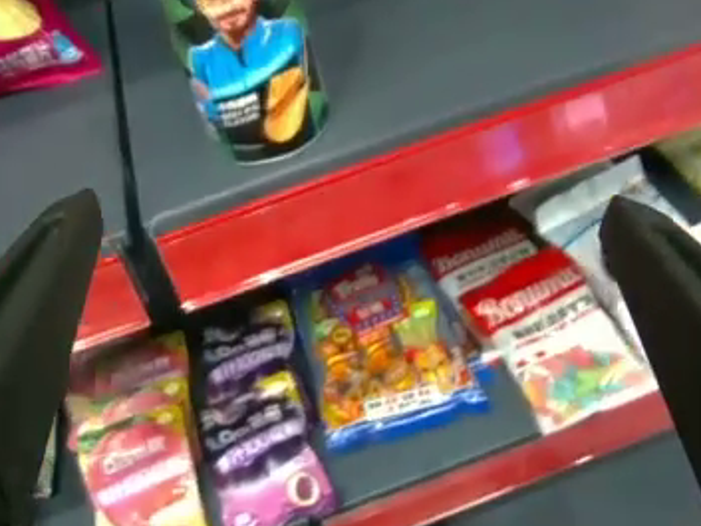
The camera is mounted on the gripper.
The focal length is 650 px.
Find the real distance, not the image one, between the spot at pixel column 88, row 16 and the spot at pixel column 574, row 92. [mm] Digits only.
358
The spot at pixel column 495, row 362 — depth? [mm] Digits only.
675
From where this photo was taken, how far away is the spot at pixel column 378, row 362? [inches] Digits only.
26.3
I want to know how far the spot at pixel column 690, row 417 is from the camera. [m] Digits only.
0.104
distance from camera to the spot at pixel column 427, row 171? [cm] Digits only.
30.8
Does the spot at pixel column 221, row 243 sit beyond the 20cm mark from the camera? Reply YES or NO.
YES.
